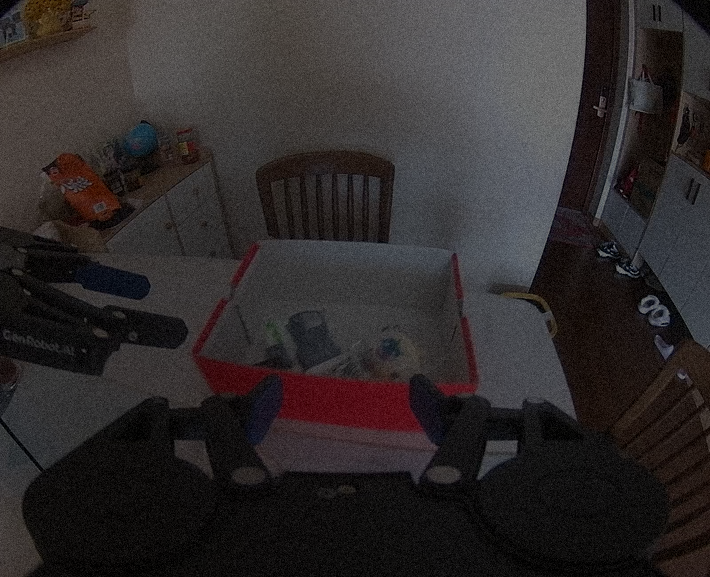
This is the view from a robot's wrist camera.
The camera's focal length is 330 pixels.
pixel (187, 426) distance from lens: 8cm
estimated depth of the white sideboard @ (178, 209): 97cm
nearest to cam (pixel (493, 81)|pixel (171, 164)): Pixel (493, 81)
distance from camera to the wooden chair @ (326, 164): 101cm
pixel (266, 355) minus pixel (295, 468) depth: 11cm
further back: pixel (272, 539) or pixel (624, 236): Pixel (624, 236)
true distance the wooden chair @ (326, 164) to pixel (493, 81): 61cm
